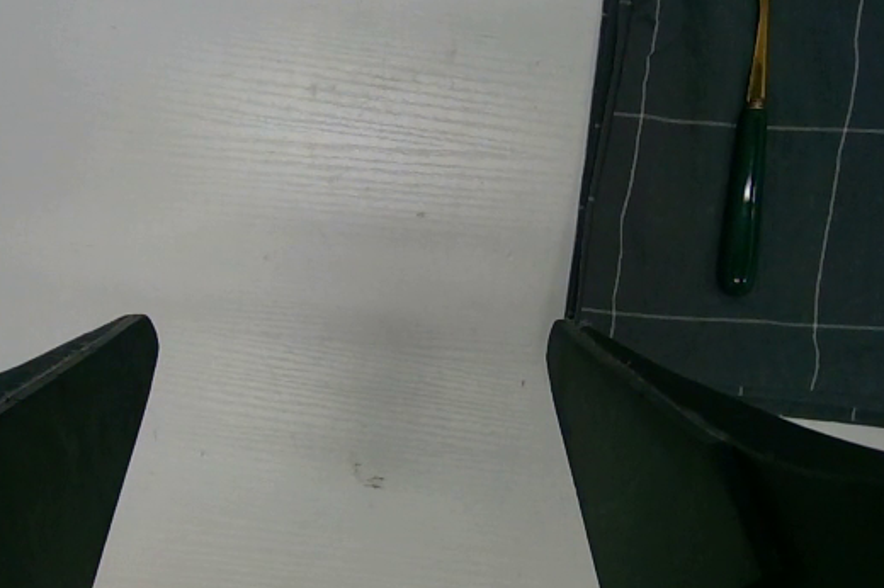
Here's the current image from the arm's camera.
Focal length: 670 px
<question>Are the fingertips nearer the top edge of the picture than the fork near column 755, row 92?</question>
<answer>no</answer>
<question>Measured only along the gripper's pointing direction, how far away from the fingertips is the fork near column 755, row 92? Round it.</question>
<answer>16 cm</answer>
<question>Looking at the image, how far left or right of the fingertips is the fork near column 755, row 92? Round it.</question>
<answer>right by 17 cm</answer>
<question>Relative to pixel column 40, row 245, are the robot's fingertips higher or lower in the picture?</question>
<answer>lower</answer>
